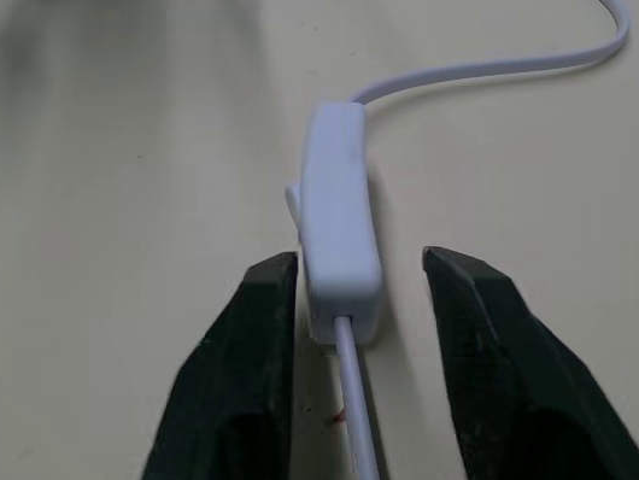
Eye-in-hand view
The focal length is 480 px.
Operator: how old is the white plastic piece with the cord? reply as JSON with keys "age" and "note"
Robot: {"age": null, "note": "can't tell the age from a photo"}
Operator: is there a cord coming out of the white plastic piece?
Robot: Yes, a pale cord comes out of it at both ends.
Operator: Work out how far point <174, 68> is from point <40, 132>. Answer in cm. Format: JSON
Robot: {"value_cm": 5.2}
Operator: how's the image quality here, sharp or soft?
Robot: It's a bit soft and low-res, but the main shapes are still easy to make out.
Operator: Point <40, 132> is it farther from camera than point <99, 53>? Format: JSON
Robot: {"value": false}
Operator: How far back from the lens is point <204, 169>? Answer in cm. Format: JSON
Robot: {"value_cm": 14.4}
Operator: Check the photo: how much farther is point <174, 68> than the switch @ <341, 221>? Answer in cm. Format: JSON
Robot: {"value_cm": 7.8}
